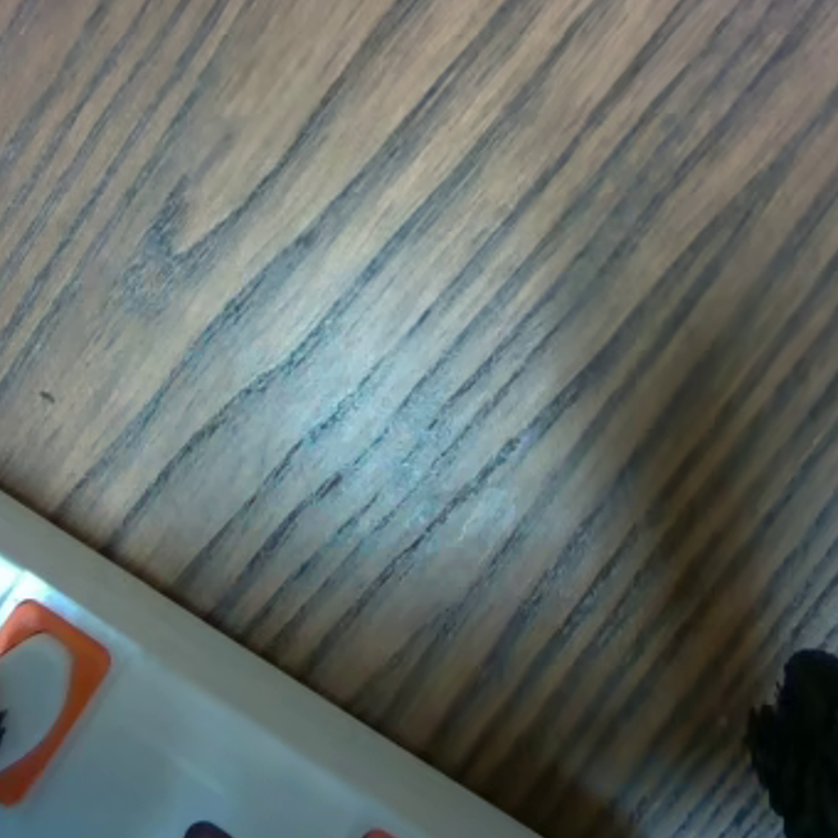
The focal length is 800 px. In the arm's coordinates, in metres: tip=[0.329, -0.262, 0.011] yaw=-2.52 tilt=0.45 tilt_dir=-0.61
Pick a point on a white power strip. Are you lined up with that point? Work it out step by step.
White power strip: pixel (205, 752)
Spot straight below the gripper: (415, 635)
Offset right in the picture ≈ -0.023 m
Offset up in the picture ≈ -0.010 m
Picture right, in the arm's axes = (cos(yaw), sin(yaw)) = (cos(-2.52), sin(-2.52)) = (-0.813, -0.582)
Picture up, in the arm's axes = (-sin(yaw), cos(yaw)) = (0.582, -0.813)
Move = offset right · picture right + offset up · picture up = -0.023 · (-0.813, -0.582) + (-0.010) · (0.582, -0.813) = (0.013, 0.022) m
Goal = tip + move = (0.329, -0.262) + (0.013, 0.022) = (0.342, -0.240) m
Distance to move = √(0.013² + 0.022²) = 0.026 m
Lined up (within 0.02 m)? 0.026 ≥ 0.02, so no
